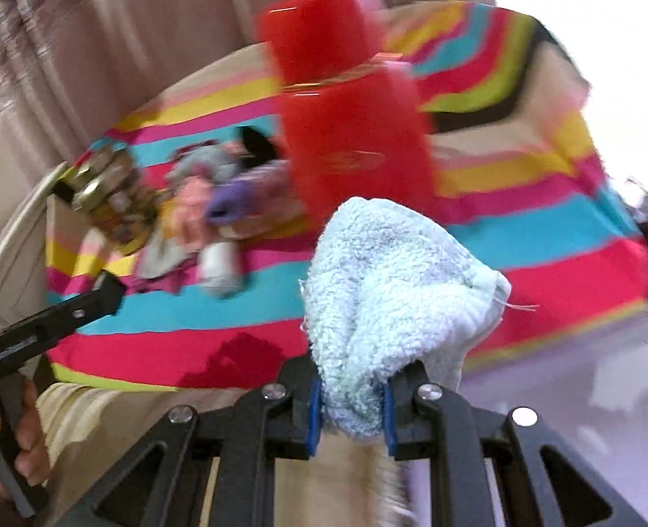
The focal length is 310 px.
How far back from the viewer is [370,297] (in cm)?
10.5

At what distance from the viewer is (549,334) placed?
189 mm

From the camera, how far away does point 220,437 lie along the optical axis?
0.067 meters

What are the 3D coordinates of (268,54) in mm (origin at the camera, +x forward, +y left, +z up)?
(186, 44, 148)

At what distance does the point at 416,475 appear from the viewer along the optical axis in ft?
0.519

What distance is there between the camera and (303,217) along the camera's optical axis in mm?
364

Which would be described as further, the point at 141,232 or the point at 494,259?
the point at 141,232

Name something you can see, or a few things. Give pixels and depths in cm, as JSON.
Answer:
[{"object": "pale blue terry cloth", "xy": [390, 289], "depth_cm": 10.6}]

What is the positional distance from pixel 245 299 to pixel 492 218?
0.863 ft

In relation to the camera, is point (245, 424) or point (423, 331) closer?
point (245, 424)

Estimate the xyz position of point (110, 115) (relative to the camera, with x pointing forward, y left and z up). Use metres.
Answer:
(0.577, 0.542, 0.352)

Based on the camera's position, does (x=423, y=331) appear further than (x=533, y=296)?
No

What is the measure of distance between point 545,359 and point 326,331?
0.187 meters

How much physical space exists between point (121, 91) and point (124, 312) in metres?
0.561

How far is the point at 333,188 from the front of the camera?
229 millimetres

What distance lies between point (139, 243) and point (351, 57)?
1.493ft

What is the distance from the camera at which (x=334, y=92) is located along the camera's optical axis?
18.1 centimetres

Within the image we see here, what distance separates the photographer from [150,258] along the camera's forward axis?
1.304 ft
